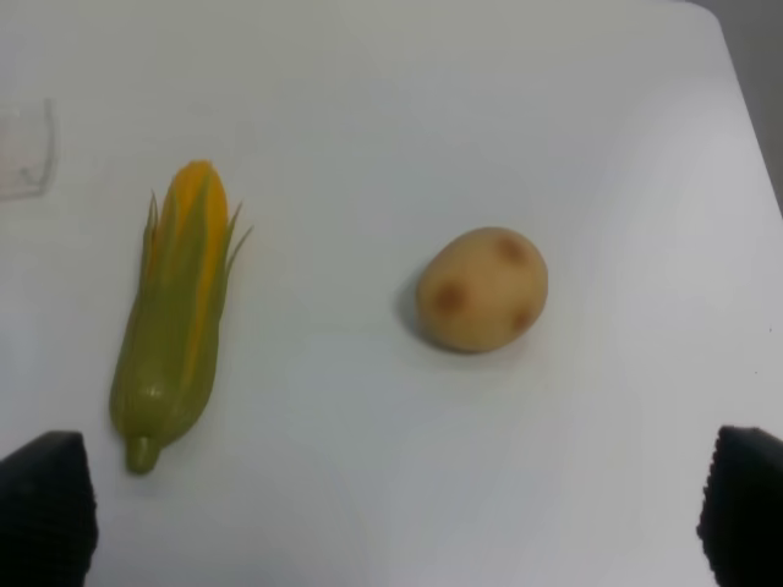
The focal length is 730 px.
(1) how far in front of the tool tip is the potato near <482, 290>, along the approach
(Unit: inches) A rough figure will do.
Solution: 10 inches
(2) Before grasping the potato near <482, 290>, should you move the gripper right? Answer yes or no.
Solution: Yes
